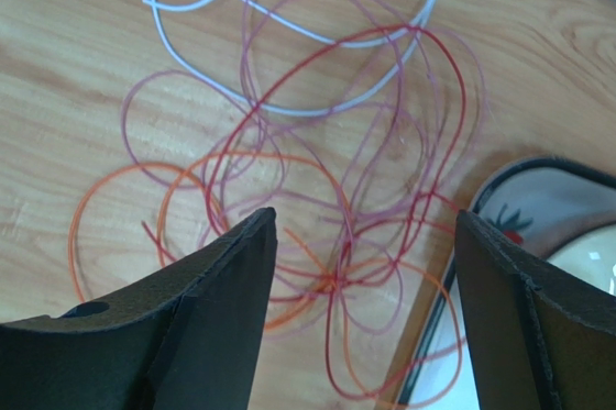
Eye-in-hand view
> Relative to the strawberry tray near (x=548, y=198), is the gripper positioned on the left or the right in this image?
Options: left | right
left
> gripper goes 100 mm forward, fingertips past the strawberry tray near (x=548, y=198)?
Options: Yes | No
Yes
